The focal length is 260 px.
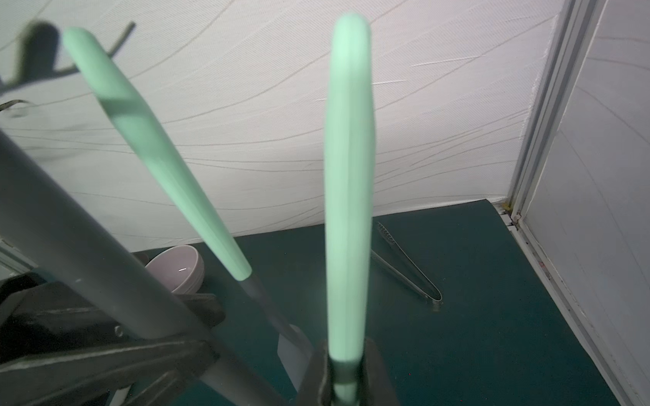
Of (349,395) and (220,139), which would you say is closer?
(349,395)

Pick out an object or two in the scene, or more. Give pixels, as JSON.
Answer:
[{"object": "spatula", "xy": [348, 182]}]

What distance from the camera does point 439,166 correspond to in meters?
0.490

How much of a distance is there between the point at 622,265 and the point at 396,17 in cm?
42.3

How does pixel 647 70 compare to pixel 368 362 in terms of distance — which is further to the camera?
pixel 647 70

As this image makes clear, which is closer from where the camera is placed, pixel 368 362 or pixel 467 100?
pixel 368 362

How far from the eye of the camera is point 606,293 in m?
0.329

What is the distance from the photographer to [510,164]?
47.0 centimetres

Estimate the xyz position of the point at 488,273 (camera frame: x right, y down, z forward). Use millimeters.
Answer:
(285, 114, 427)

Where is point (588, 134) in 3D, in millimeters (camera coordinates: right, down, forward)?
(376, -91, 344)

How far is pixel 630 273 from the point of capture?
0.295m

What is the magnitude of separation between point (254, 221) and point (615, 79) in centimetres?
63.7

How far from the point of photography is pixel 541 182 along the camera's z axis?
439mm

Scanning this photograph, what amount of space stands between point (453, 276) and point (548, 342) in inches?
5.76

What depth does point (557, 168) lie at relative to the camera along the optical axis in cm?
40.5

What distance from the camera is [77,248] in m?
0.083

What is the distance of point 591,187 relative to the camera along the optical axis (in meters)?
0.344

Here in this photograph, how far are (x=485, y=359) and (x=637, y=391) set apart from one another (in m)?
0.166
